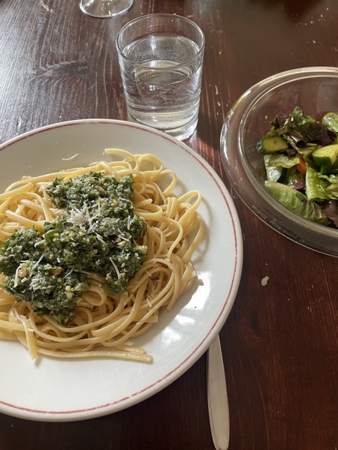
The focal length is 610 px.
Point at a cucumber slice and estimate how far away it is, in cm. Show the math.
Location: (272, 145)
Edge pixels: (257, 146), (287, 142)
Apparent size = √((287 - 257)² + (146 - 142)²) = 30 px
Physical size ≈ 2.7 cm
Depth = focal length · physical size / apparent size = 610 · 2.7 / 30 = 54.9 cm
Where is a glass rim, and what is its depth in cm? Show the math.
Location: (164, 16)
Edge pixels: (116, 40), (204, 38)
Apparent size = √((204 - 116)² + (40 - 38)²) = 88 px
Physical size ≈ 7.9 cm
Depth = focal length · physical size / apparent size = 610 · 7.9 / 88 = 54.8 cm
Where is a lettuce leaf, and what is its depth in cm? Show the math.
Location: (297, 202)
Edge pixels: (265, 181), (329, 223)
Apparent size = √((329 - 265)² + (223 - 181)²) = 77 px
Physical size ≈ 6.3 cm
Depth = focal length · physical size / apparent size = 610 · 6.3 / 77 = 49.9 cm
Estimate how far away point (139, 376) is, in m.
0.42
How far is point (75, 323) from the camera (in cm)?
47.0
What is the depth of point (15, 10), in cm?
72.0
